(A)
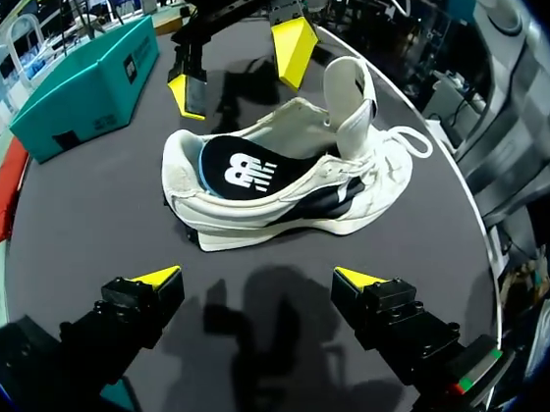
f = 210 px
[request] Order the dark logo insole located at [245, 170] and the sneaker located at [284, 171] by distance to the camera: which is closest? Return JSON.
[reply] {"result": "dark logo insole"}
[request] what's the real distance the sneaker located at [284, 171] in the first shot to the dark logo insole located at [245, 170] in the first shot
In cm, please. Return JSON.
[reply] {"result_cm": 4}
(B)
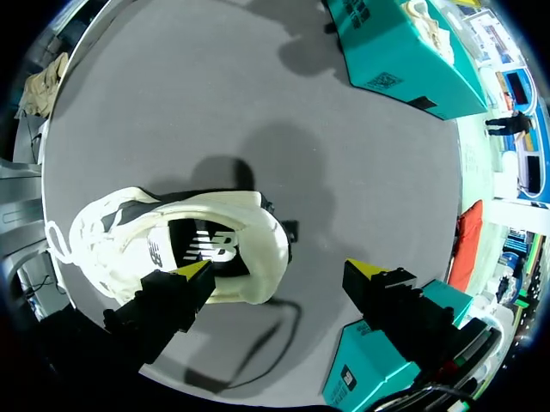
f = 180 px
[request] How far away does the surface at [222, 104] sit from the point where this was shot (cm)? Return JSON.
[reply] {"result_cm": 19}
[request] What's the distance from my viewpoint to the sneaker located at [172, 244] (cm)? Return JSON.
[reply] {"result_cm": 12}
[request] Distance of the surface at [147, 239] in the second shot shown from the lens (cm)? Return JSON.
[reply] {"result_cm": 11}
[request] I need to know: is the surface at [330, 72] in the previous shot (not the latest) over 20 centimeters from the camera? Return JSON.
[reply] {"result": false}
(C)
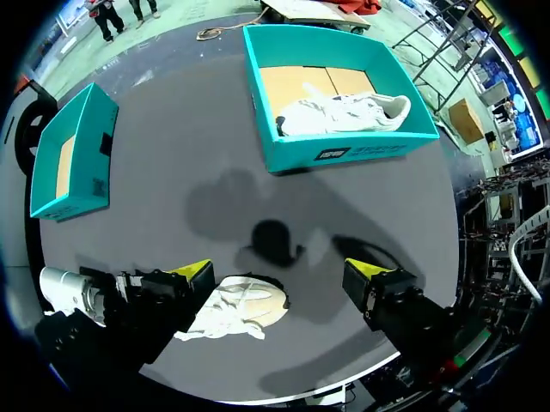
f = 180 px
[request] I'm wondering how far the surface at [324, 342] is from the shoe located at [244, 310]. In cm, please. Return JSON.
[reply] {"result_cm": 23}
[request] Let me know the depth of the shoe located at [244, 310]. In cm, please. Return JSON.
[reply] {"result_cm": 24}
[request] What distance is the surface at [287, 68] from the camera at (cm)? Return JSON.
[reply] {"result_cm": 39}
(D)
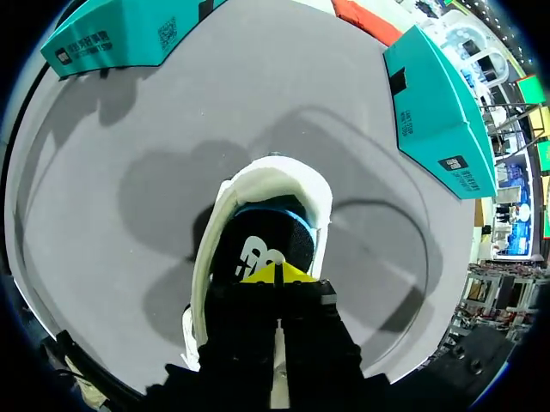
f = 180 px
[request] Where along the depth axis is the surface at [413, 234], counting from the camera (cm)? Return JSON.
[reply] {"result_cm": 25}
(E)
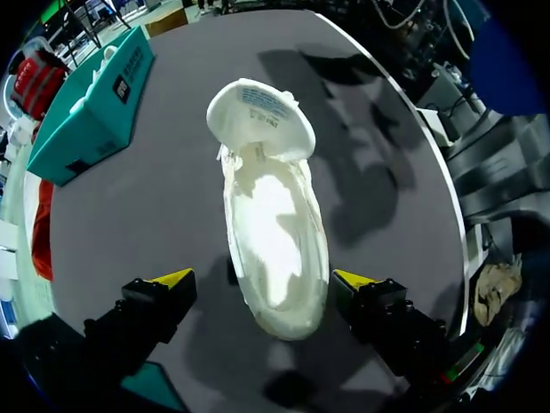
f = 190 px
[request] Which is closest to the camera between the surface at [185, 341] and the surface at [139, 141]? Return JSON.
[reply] {"result": "surface at [185, 341]"}
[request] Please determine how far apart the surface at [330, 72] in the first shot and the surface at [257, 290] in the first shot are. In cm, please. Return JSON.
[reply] {"result_cm": 21}
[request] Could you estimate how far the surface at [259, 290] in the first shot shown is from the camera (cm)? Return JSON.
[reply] {"result_cm": 20}
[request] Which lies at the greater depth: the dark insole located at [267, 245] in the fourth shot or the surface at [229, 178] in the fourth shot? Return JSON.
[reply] {"result": "surface at [229, 178] in the fourth shot"}
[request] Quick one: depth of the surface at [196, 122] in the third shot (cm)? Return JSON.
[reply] {"result_cm": 35}
